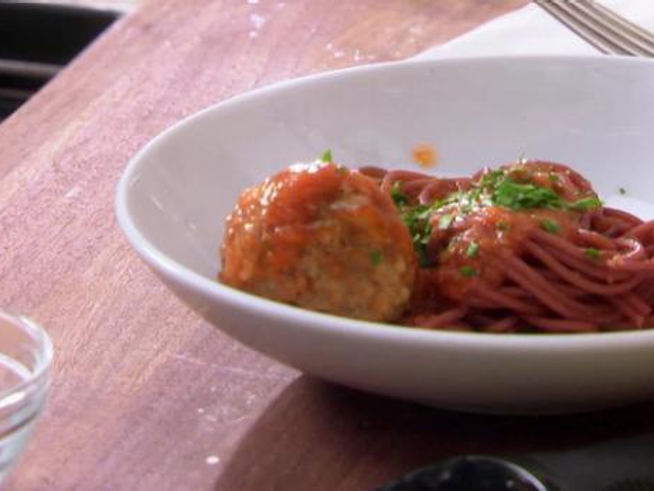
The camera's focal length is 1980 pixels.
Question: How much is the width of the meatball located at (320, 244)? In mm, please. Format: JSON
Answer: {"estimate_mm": 54}

